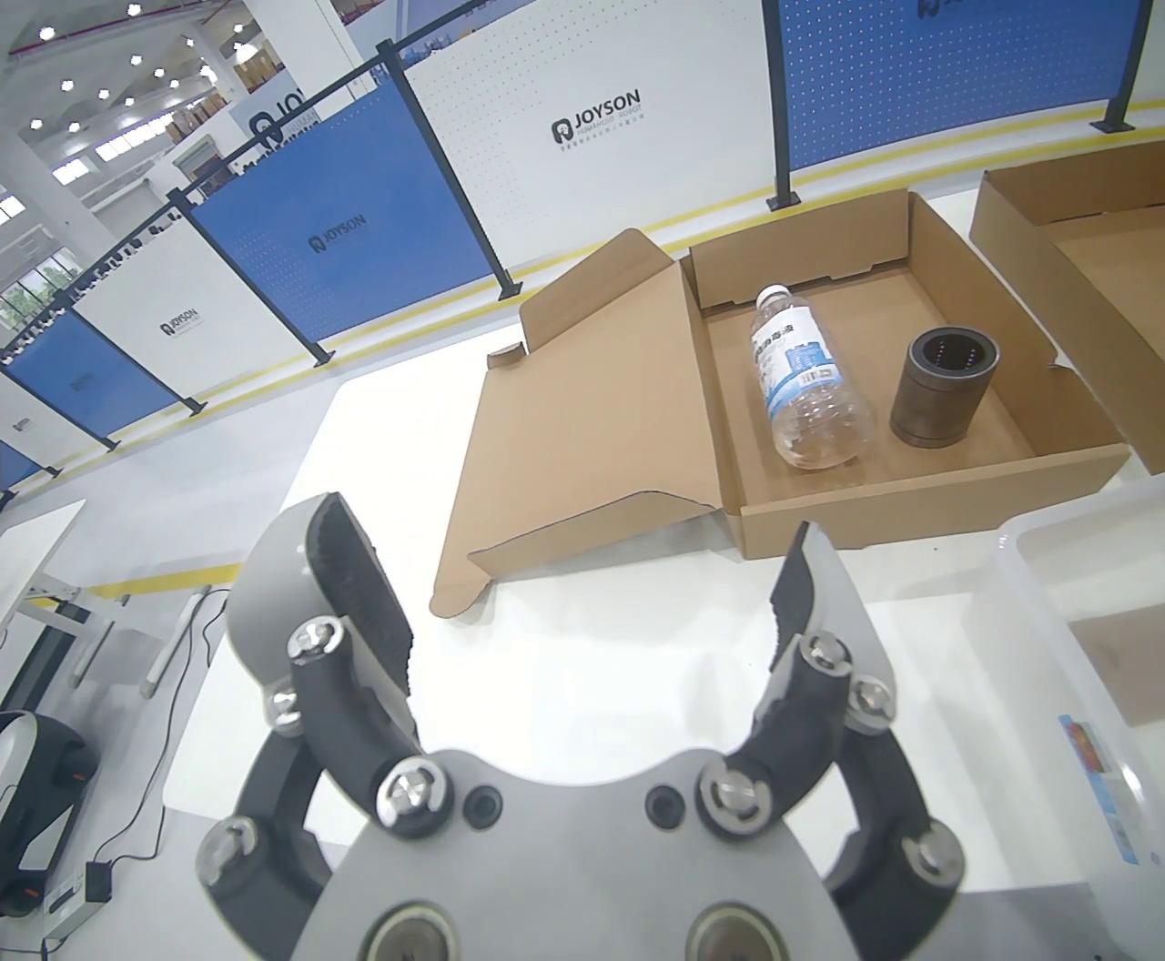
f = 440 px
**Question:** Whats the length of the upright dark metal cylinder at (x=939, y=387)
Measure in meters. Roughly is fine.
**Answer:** 0.08 metres

